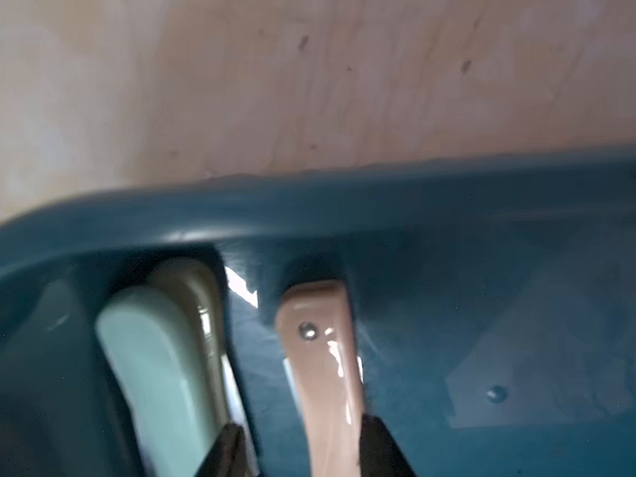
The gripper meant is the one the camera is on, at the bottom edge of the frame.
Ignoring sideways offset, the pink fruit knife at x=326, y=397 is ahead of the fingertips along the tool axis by 16 mm.
